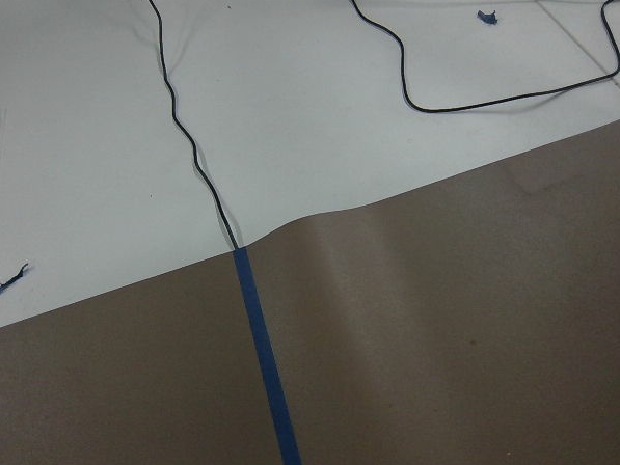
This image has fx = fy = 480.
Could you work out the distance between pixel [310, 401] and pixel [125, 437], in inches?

Around 4.4 inches, point to point.

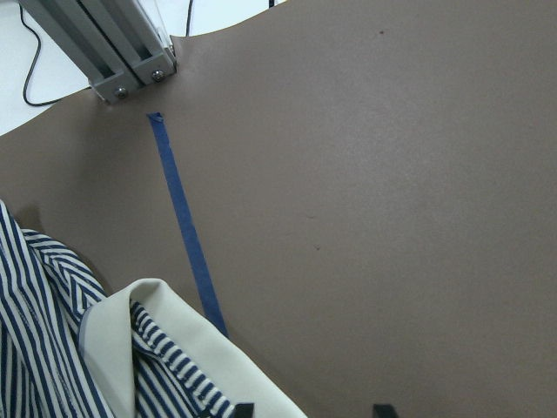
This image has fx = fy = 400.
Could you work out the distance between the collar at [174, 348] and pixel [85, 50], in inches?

Around 8.6 inches, point to point.

